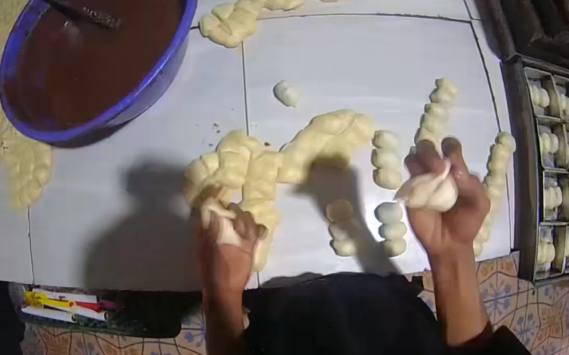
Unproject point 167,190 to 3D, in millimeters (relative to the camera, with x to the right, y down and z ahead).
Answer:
(-205, 22, 536)

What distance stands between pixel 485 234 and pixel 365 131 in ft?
0.971

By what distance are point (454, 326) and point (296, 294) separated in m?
0.236

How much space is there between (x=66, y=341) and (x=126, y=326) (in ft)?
4.034

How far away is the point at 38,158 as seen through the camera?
522mm

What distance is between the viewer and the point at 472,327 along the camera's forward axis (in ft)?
1.025

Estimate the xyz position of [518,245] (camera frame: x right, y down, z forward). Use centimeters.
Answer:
(48.1, 13.1, 51.4)

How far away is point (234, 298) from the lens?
407mm

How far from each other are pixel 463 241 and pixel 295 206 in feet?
0.948

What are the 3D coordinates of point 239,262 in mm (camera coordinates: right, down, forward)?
(-60, 113, 412)

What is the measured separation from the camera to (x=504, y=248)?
0.508 meters

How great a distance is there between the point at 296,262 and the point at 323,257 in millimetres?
46

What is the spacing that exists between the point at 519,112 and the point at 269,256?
22.24 inches

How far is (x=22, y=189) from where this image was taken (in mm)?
520

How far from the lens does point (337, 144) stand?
521 mm

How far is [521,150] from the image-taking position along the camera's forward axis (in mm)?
510

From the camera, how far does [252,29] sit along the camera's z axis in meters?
0.558

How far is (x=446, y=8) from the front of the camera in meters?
0.557
